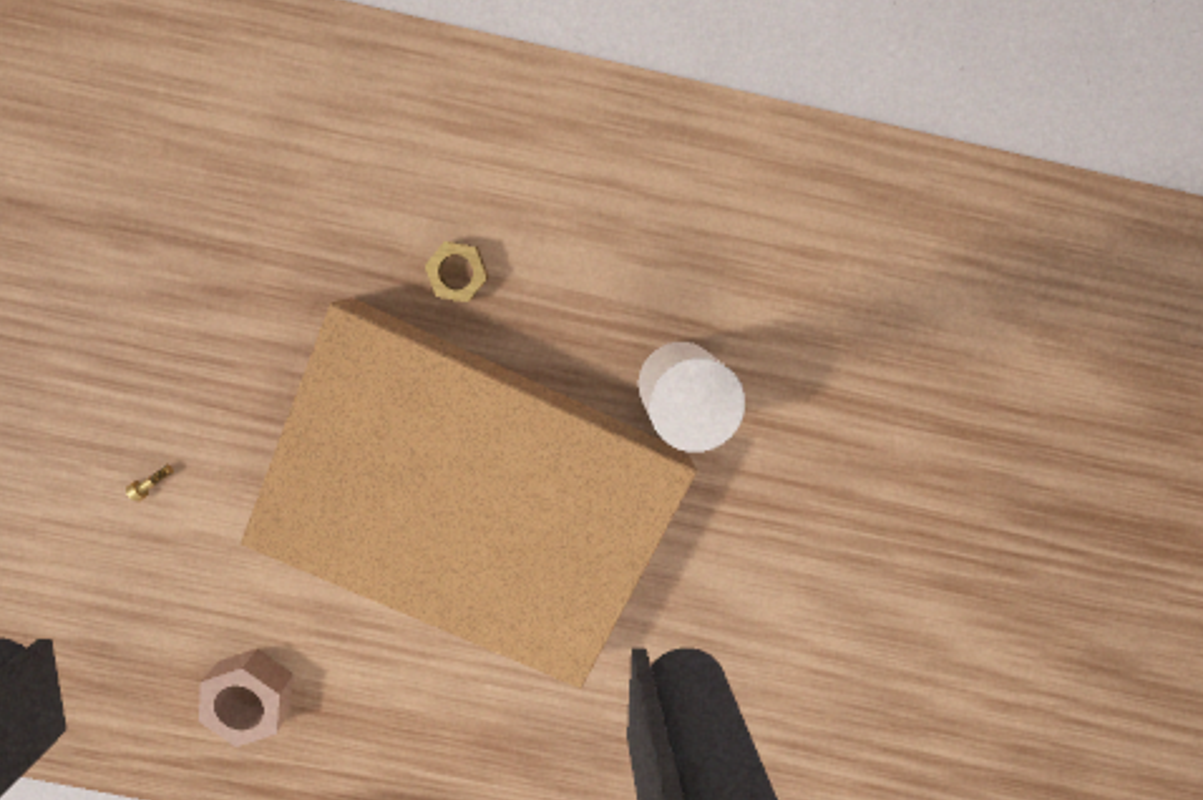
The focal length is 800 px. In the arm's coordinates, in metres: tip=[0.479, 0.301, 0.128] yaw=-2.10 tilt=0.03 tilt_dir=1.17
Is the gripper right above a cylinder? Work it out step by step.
Cylinder: at (690, 396)
Where the gripper would land: (470, 443)
Offset right in the image ≈ 0.073 m
Offset up in the image ≈ 0.022 m
Image right, in the arm's axes = (cos(yaw), sin(yaw)) = (cos(-2.10), sin(-2.10)) = (-0.505, -0.863)
Image up, in the arm's axes = (-sin(yaw), cos(yaw)) = (0.863, -0.505)
Move = offset right × image right + offset up × image up = 0.073 × (-0.505, -0.863) + 0.022 × (0.863, -0.505) = (-0.018, -0.074) m
New position = tip + move = (0.479, 0.301) + (-0.018, -0.074) = (0.461, 0.227) m
Length of the move = √((-0.018)² + (-0.074)²) = 0.076 m
Lined up (within 0.02 m)? 0.076 ≥ 0.02, so no
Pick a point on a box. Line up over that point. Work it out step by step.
Box: at (464, 494)
Where the gripper would land: (470, 443)
Offset right in the image ≈ -0.003 m
Offset up in the image ≈ -0.019 m
Image right, in the arm's axes = (cos(yaw), sin(yaw)) = (cos(-2.10), sin(-2.10)) = (-0.505, -0.863)
Image up, in the arm's axes = (-sin(yaw), cos(yaw)) = (0.863, -0.505)
Move = offset right × image right + offset up × image up = -0.003 × (-0.505, -0.863) + (-0.019) × (0.863, -0.505) = (-0.015, 0.012) m
New position = tip + move = (0.479, 0.301) + (-0.015, 0.012) = (0.464, 0.313) m
Length of the move = √((-0.015)² + 0.012²) = 0.019 m
Already lined up (within 0.02 m)? 0.019 < 0.02, so yes
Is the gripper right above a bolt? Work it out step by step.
Bolt: at (142, 486)
Where the gripper would land: (470, 443)
Offset right in the image ≈ -0.131 m
Offset up in the image ≈ -0.027 m
Image right, in the arm's axes = (cos(yaw), sin(yaw)) = (cos(-2.10), sin(-2.10)) = (-0.505, -0.863)
Image up, in the arm's axes = (-sin(yaw), cos(yaw)) = (0.863, -0.505)
Move = offset right × image right + offset up × image up = -0.131 × (-0.505, -0.863) + (-0.027) × (0.863, -0.505) = (0.043, 0.127) m
New position = tip + move = (0.479, 0.301) + (0.043, 0.127) = (0.522, 0.428) m
Length of the move = √(0.043² + 0.127²) = 0.134 m
Lined up (within 0.02 m)? 0.134 ≥ 0.02, so no
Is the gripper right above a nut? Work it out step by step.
Nut: at (444, 285)
Where the gripper would land: (470, 443)
Offset right in the image ≈ -0.012 m
Offset up in the image ≈ 0.053 m
Image right, in the arm's axes = (cos(yaw), sin(yaw)) = (cos(-2.10), sin(-2.10)) = (-0.505, -0.863)
Image up, in the arm's axes = (-sin(yaw), cos(yaw)) = (0.863, -0.505)
Move = offset right × image right + offset up × image up = -0.012 × (-0.505, -0.863) + 0.053 × (0.863, -0.505) = (0.052, -0.016) m
New position = tip + move = (0.479, 0.301) + (0.052, -0.016) = (0.531, 0.285) m
Length of the move = √(0.052² + (-0.016)²) = 0.054 m
Lined up (within 0.02 m)? 0.054 ≥ 0.02, so no
